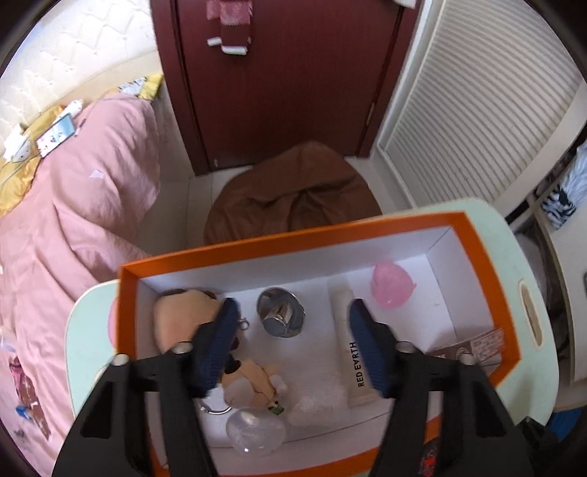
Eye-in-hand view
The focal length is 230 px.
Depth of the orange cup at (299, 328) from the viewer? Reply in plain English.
I can't answer that: there isn't an orange cup in the photo.
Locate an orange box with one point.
(256, 243)
